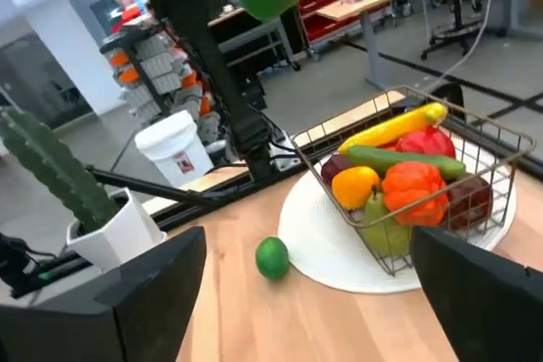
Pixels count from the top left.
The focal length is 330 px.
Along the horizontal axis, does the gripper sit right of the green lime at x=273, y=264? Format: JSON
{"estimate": true}
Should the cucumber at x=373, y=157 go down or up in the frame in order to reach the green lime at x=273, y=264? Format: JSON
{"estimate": "down"}
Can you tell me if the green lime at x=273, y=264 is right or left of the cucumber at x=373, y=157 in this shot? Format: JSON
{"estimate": "left"}
